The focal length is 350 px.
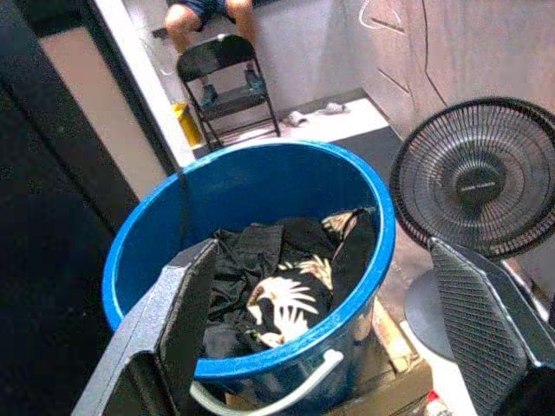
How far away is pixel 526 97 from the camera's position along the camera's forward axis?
0.667 m

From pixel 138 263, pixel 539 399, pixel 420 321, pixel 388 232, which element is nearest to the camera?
pixel 539 399

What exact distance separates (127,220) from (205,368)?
0.241m

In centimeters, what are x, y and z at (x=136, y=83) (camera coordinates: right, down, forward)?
(-43.3, -37.7, 107.5)

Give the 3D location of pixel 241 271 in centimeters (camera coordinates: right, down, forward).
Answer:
(-4.9, 8.5, 46.8)

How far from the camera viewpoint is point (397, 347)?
47.8 cm

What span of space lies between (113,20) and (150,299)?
4.076 feet

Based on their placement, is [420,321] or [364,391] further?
[420,321]

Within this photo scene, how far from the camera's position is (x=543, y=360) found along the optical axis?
6.8 cm

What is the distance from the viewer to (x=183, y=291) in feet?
0.268

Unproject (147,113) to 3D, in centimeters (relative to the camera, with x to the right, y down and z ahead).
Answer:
(-40.6, -29.2, 109.6)

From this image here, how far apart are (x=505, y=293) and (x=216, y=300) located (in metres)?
0.402

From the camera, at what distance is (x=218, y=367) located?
256 mm

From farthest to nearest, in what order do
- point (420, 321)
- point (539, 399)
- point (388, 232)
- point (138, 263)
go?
point (420, 321)
point (138, 263)
point (388, 232)
point (539, 399)

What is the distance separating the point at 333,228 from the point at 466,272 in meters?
0.351

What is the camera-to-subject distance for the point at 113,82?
102.1 cm

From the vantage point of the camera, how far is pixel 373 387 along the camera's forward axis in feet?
1.488

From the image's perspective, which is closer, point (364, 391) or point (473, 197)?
point (364, 391)

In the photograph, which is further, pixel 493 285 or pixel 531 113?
pixel 531 113

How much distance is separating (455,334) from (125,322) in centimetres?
8.2

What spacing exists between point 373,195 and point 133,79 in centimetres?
96.2

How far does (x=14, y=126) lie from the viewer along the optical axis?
1.234ft

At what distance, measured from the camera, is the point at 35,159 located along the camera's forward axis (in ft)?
1.296
